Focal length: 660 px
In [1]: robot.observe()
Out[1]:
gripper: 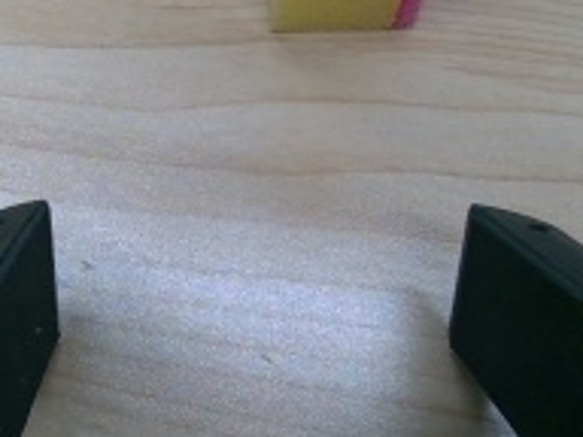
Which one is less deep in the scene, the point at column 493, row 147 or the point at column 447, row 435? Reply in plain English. That's the point at column 447, row 435.
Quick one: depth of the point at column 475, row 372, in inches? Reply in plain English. Approximately 4.1 inches.
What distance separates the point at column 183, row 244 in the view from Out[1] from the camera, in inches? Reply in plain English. About 4.5 inches from the camera.
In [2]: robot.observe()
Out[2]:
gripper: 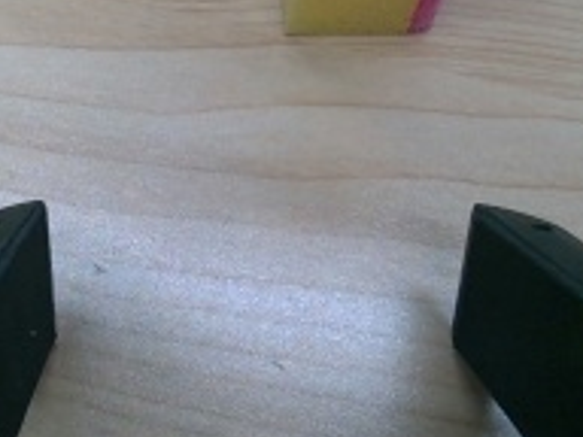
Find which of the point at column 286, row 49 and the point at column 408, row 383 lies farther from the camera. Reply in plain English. The point at column 286, row 49 is further.
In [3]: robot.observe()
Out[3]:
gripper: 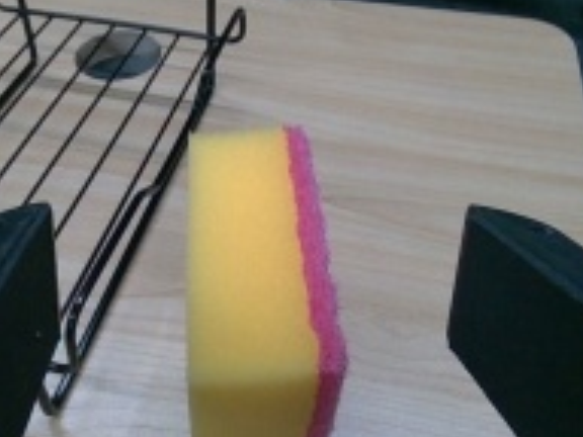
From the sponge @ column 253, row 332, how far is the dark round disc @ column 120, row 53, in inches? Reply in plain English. Roughly 11.3 inches in a straight line.
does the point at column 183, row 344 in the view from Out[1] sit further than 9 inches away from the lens no
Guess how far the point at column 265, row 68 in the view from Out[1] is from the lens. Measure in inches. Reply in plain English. Maybe 5.3 inches.
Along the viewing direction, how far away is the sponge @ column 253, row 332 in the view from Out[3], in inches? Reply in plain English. 4.8 inches, roughly.
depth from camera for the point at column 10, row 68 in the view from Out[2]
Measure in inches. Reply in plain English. Somewhere near 5.0 inches.
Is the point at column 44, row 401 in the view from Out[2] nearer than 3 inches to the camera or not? no
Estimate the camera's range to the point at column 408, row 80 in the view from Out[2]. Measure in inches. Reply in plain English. Maybe 5.4 inches.
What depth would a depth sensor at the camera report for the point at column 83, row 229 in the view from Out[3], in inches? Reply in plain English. About 11.1 inches.
